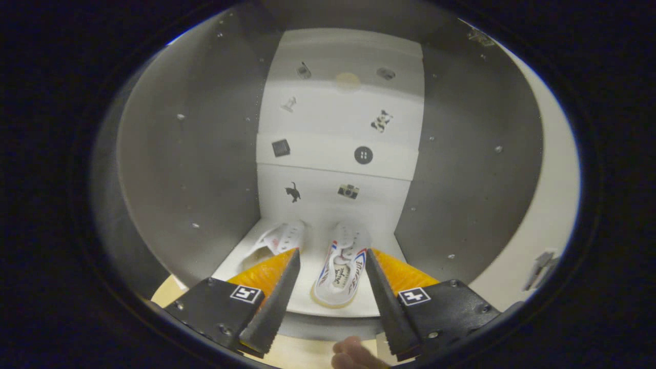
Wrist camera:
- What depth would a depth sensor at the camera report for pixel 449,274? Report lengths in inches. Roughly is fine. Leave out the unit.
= 6
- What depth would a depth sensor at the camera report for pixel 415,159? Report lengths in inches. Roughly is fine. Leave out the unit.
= 13
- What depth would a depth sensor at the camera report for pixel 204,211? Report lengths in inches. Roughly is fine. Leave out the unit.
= 8
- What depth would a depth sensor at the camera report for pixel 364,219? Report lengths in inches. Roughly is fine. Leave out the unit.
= 15
